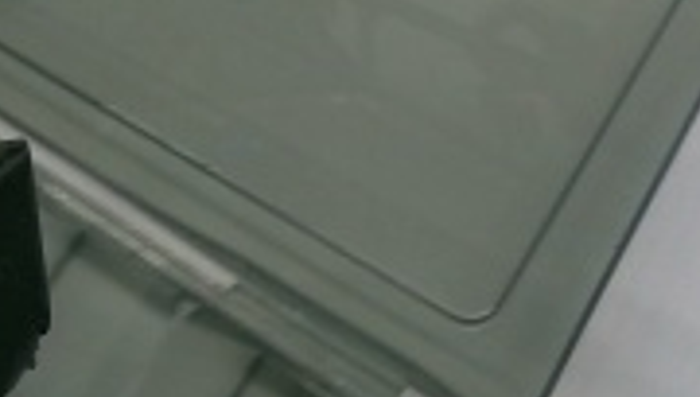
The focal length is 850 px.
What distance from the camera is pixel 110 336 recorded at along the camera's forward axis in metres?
0.177

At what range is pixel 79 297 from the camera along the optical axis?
0.180 metres

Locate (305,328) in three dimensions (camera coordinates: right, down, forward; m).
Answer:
(-0.009, 0.025, 0.168)

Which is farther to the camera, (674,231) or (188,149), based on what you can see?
(188,149)

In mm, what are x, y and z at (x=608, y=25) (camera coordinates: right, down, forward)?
(55, -37, 176)

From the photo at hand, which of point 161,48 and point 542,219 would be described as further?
point 161,48

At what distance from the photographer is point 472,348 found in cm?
16.2

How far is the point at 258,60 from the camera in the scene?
0.622 ft

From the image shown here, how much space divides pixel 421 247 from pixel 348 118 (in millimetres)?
33

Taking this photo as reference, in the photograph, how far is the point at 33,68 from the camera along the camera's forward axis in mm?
198

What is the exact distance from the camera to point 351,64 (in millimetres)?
185

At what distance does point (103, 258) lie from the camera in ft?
0.594

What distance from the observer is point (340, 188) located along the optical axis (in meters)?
0.177

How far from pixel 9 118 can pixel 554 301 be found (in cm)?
12.6

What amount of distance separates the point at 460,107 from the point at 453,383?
5.6 centimetres

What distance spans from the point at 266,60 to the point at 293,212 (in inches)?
1.45

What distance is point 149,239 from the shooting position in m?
0.180

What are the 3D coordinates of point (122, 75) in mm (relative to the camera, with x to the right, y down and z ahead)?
(-52, -28, 194)

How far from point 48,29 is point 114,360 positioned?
0.267 ft

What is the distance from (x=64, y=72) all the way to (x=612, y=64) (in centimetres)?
12.3
